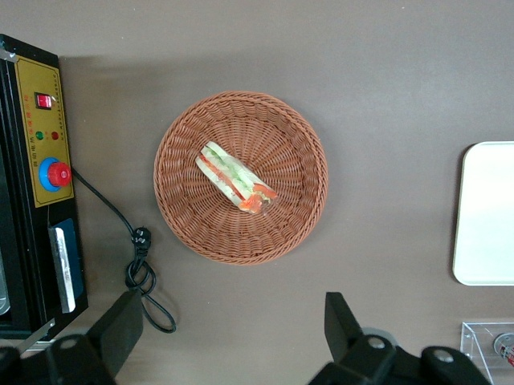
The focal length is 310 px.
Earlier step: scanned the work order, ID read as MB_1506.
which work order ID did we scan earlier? MB_1506
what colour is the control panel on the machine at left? Yellow
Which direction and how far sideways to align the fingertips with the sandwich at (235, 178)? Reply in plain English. The off-center distance of the sandwich at (235, 178) from the gripper centerline is 0.021 m to the left.
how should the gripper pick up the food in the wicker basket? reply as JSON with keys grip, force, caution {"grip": "across the short side, near the middle", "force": "light", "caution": "soft food, avoid squeezing out the filling"}
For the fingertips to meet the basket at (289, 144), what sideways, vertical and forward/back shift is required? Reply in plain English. The end effector reaches the basket at (289, 144) with its fingertips after moving 0.067 m to the right, 0.078 m up and 0.400 m forward.
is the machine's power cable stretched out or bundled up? Partly bundled up
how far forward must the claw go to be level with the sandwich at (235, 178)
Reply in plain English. For the fingertips to be even with the sandwich at (235, 178), the arm must advance 0.310 m.
